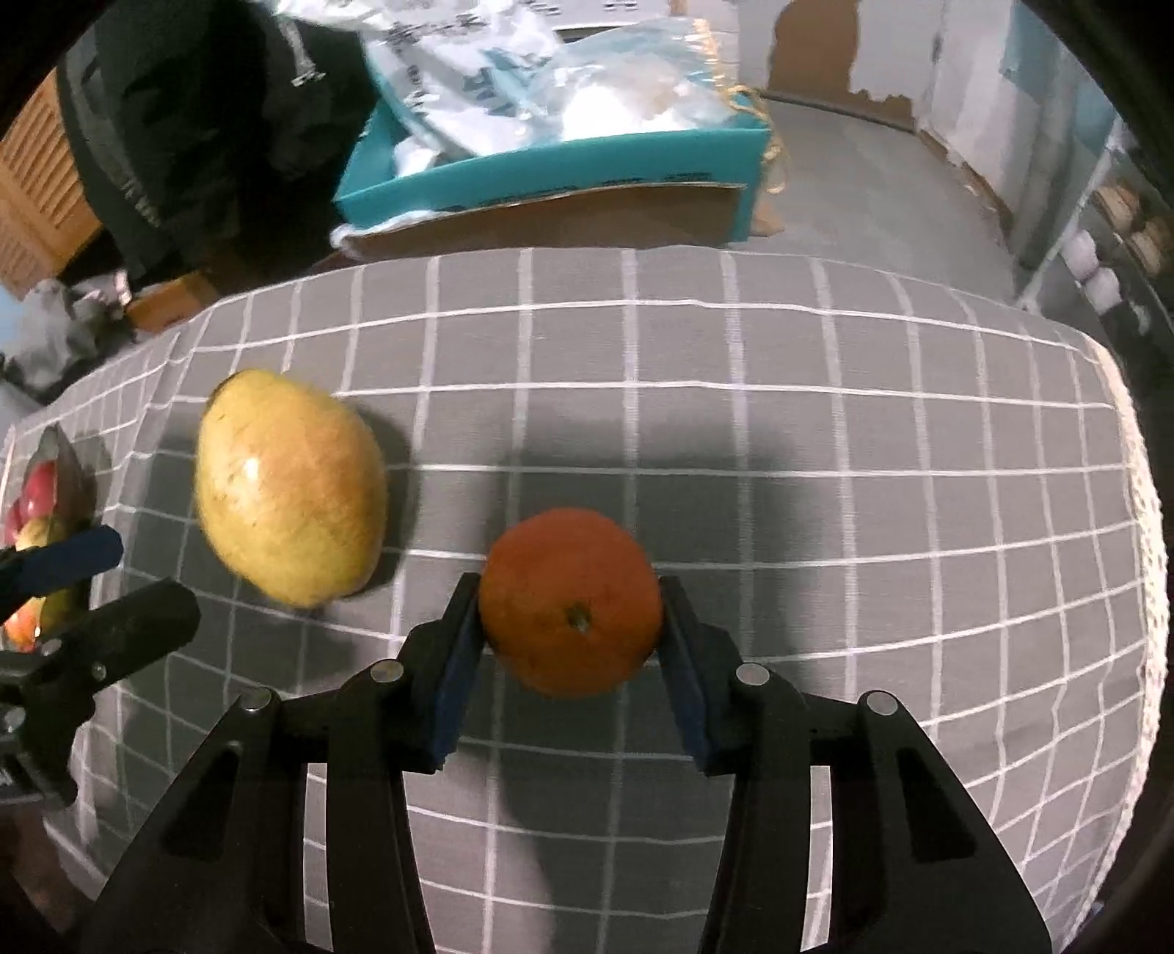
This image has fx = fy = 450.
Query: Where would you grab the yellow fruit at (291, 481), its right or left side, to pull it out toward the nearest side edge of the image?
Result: left
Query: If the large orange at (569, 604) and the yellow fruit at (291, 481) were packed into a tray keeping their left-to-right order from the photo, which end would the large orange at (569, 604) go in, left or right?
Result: right
